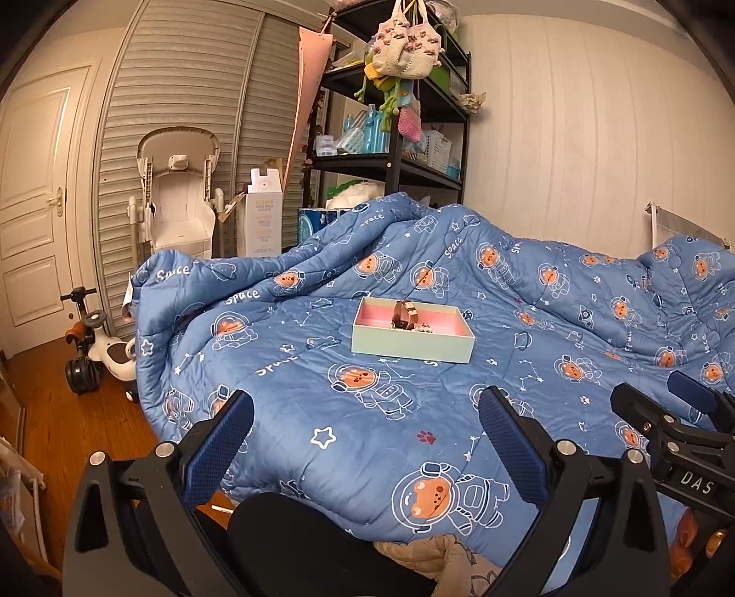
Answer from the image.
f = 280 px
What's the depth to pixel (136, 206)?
The depth is 95.0 cm.

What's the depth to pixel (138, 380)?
The depth is 35.0 cm.

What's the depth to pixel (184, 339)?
The depth is 39.8 cm.

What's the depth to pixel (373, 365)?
The depth is 42.1 cm.

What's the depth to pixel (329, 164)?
The depth is 111.0 cm.

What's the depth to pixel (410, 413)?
The depth is 32.5 cm.

